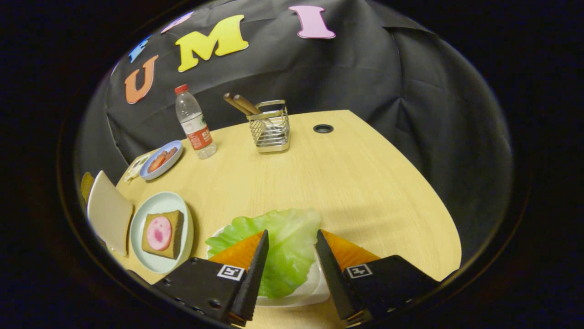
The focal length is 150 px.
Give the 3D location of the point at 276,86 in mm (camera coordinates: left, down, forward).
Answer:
(88, -410, 552)

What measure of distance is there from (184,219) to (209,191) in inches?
3.44

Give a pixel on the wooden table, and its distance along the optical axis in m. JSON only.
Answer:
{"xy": [365, 183], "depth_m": 0.235}

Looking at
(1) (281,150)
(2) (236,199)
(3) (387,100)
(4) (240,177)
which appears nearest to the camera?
(2) (236,199)

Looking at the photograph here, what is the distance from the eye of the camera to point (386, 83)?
0.535 metres

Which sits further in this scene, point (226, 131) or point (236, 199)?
point (226, 131)

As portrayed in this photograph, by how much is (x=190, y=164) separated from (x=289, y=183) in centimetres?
31.1

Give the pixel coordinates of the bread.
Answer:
(163,234)

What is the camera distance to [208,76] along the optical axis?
441 millimetres

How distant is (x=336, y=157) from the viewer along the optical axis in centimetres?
30.4

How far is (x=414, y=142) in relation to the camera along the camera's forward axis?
1.788 feet

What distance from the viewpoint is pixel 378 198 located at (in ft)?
0.670

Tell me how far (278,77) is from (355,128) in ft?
1.378

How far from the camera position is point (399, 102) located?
0.555 meters

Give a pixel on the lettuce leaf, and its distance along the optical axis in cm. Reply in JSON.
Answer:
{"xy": [283, 246], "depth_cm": 14.1}

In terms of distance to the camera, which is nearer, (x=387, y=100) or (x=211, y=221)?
(x=211, y=221)

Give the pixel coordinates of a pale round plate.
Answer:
(137, 228)

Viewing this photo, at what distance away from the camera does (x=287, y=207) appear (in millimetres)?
212

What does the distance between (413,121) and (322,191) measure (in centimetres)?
67.5

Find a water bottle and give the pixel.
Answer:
[195,123]

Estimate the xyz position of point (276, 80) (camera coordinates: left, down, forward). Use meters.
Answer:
(0.086, -0.438, 0.531)

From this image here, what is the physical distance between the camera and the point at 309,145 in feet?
1.165

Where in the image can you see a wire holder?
(270, 126)
